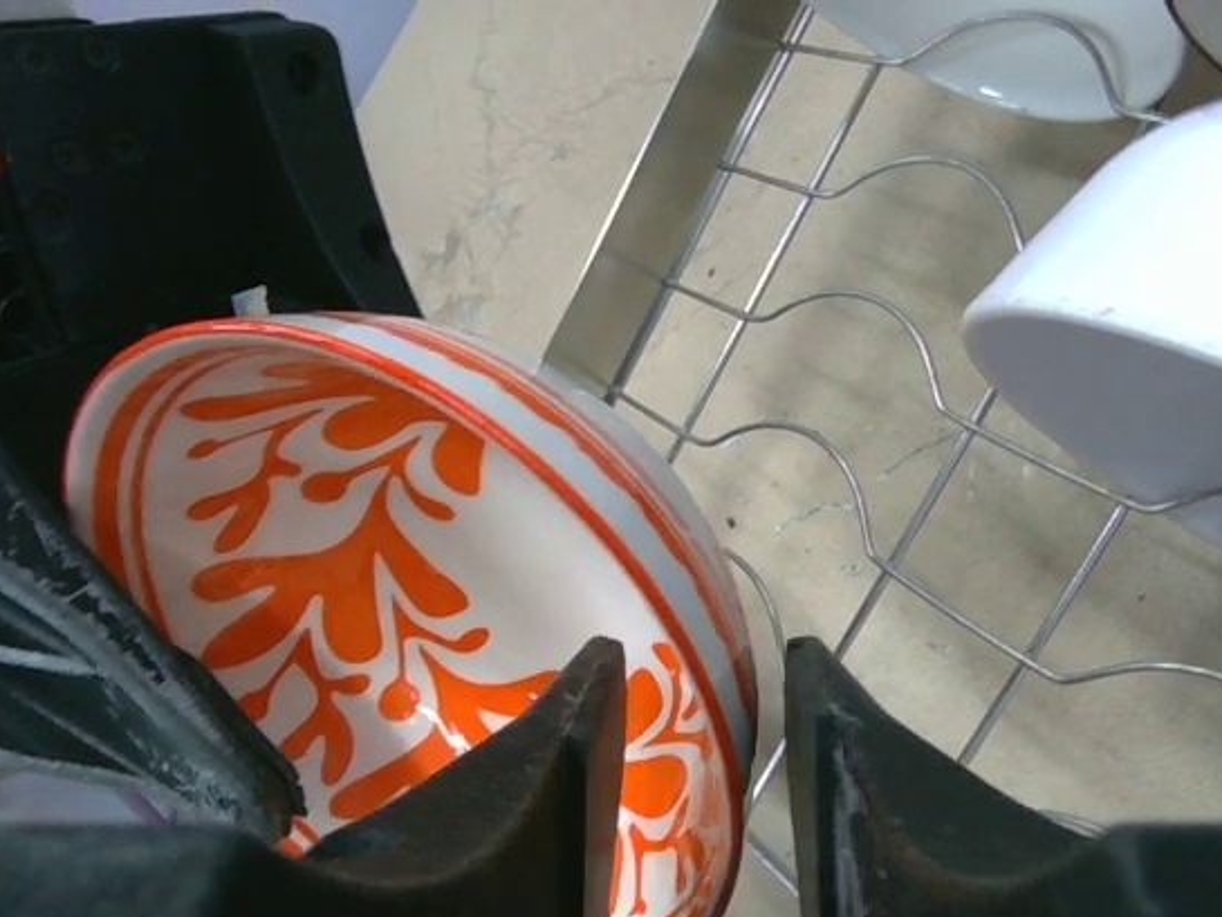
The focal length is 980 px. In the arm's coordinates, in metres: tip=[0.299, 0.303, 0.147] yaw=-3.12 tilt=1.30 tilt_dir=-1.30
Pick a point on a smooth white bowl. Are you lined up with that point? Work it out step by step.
Smooth white bowl: at (1016, 66)
Where the gripper would land, going straight down: (1058, 731)
Error right in the picture ≈ 0.024 m (measured parallel to the ground, though from here the point appears left of the landing spot)
Error up in the picture ≈ 0.166 m
Picture right, in the arm's axes = (cos(yaw), sin(yaw)) = (cos(-3.12), sin(-3.12)) = (-1.000, -0.022)
Picture up, in the arm's axes = (-sin(yaw), cos(yaw)) = (0.022, -1.000)
Move = error right · picture right + error up · picture up = 0.024 · (-1.000, -0.022) + 0.166 · (0.022, -1.000) = (-0.020, -0.167) m
New position = tip + move = (0.299, 0.303) + (-0.020, -0.167) = (0.279, 0.136) m
Distance to move = √((-0.020)² + (-0.167)²) = 0.168 m
Lined up (within 0.02 m)? 0.168 ≥ 0.02, so no
